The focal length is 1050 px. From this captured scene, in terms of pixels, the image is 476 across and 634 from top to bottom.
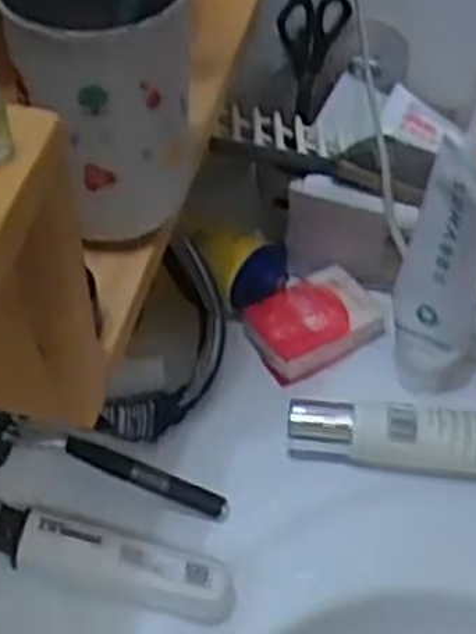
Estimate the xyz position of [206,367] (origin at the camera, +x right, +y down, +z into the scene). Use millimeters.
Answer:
(-18, 30, 615)

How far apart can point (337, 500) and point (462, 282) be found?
14.5cm

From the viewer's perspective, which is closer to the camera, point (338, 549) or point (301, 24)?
point (338, 549)

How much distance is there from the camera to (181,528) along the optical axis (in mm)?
592

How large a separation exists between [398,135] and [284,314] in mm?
151

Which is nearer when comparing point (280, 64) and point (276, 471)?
point (276, 471)

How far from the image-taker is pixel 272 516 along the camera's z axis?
596mm

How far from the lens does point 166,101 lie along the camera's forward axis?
1.382ft

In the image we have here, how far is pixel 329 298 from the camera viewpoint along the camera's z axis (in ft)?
2.18

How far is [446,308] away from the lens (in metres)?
0.61

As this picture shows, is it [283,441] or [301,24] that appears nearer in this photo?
[283,441]

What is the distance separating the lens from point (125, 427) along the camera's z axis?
60.5 cm

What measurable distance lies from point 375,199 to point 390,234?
0.02 metres

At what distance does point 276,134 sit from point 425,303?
15.9 centimetres

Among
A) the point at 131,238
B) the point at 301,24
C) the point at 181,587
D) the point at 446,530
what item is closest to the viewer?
the point at 131,238

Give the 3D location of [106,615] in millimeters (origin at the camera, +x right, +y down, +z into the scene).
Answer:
(-70, 158, 547)

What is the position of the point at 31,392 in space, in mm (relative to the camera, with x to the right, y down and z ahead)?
(-82, 30, 415)

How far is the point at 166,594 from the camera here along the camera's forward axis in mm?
543

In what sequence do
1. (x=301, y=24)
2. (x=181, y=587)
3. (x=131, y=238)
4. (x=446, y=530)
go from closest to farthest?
(x=131, y=238), (x=181, y=587), (x=446, y=530), (x=301, y=24)

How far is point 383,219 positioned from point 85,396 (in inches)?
11.61

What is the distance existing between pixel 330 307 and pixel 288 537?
0.492ft

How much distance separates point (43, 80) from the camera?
40.4 centimetres

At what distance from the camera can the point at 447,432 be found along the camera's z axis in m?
0.60
